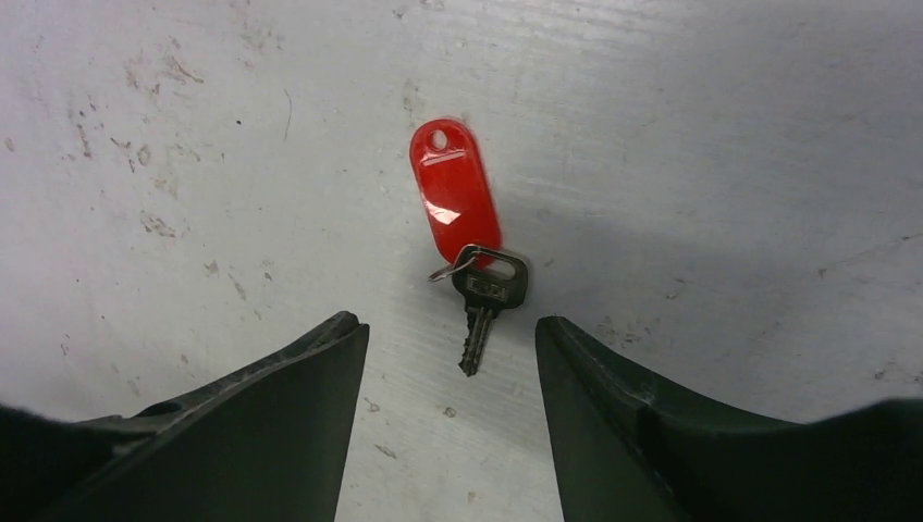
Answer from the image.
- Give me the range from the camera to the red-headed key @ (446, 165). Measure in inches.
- I'd say 5.8 in.
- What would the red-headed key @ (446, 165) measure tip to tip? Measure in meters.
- I'd put the red-headed key @ (446, 165) at 0.040 m.
